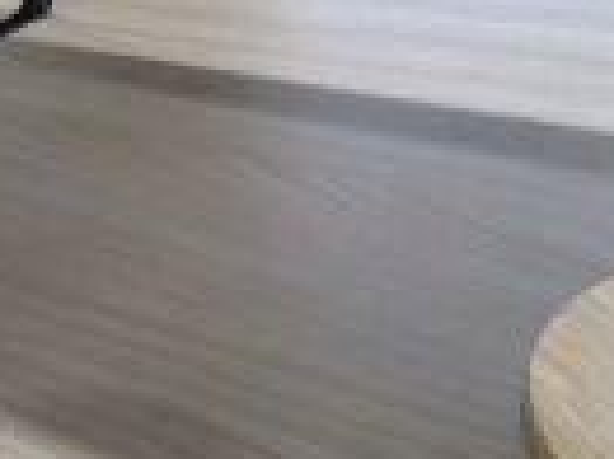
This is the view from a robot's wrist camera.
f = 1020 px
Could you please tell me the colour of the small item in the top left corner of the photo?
Black
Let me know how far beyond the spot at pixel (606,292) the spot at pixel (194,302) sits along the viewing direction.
14.7 centimetres more distance.
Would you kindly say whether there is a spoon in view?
No
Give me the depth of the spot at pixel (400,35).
Estimated at 47.5 centimetres.
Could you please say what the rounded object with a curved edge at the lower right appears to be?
A round wooden disc, possibly a lid
